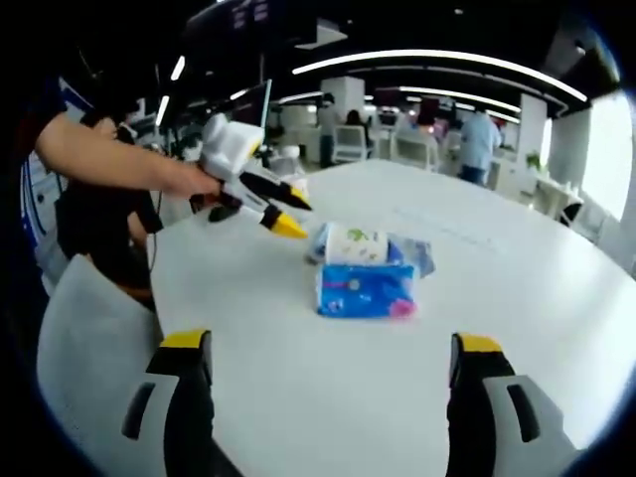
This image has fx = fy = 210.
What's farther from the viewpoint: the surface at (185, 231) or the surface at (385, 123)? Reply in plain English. The surface at (385, 123) is further away.
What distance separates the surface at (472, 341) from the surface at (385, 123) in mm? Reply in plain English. Estimated: 3736 millimetres.
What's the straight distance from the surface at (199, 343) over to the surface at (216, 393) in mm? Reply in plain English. Somewhere around 162 millimetres.
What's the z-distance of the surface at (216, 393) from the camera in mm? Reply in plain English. I'd estimate 165 millimetres.
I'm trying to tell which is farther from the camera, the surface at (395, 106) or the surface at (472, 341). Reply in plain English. The surface at (395, 106), by depth.
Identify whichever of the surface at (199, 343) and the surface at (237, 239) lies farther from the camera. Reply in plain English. The farther one is the surface at (237, 239).
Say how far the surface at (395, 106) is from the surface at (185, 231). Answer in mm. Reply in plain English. approx 3511 millimetres
